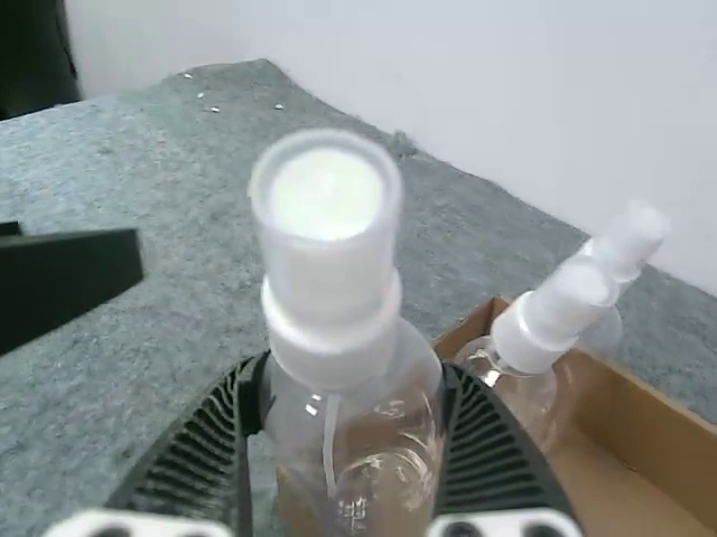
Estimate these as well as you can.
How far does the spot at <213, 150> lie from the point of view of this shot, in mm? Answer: 477 mm
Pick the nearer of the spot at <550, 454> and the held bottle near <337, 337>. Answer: the held bottle near <337, 337>
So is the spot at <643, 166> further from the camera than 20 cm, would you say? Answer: yes
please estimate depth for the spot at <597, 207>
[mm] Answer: 402 mm
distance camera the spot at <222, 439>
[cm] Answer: 9.8 cm
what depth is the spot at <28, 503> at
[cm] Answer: 23.2 cm
